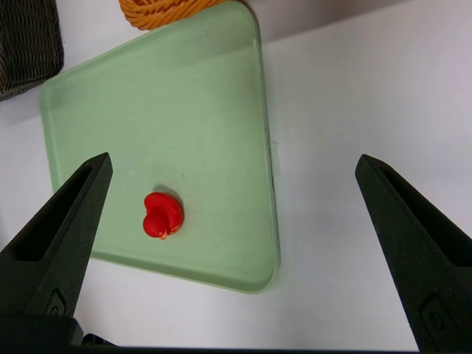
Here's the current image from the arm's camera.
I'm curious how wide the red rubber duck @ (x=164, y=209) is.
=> approx. 40 millimetres
